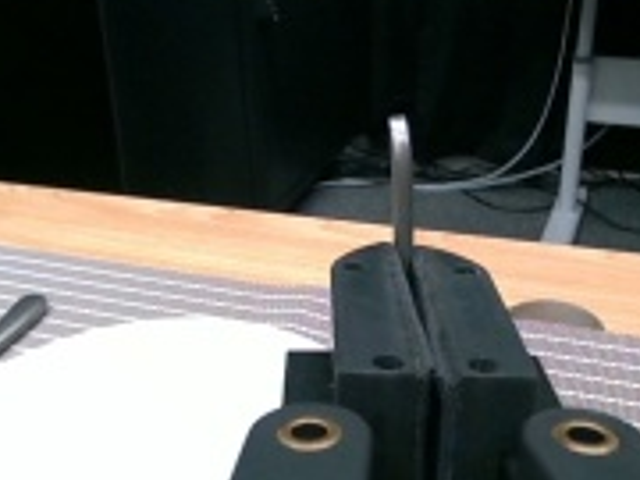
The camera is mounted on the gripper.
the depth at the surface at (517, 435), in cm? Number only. 7.5
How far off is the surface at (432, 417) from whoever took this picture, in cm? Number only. 8.1
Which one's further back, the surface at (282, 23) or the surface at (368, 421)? surface at (282, 23)
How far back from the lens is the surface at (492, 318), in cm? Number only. 8.8
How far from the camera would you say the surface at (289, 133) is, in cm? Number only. 174.1
